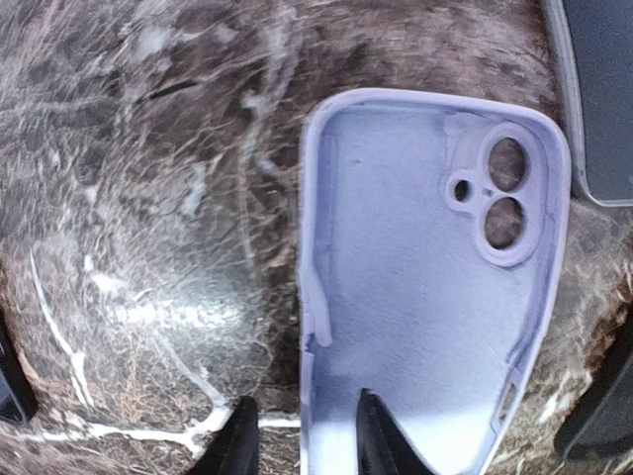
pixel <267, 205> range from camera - 9.3 cm
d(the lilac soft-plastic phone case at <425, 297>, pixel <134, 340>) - 9.9 cm
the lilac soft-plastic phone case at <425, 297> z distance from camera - 9.6 cm
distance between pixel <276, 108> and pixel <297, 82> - 0.9 cm
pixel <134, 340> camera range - 10.6 cm
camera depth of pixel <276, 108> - 8.7 cm
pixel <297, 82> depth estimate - 8.6 cm
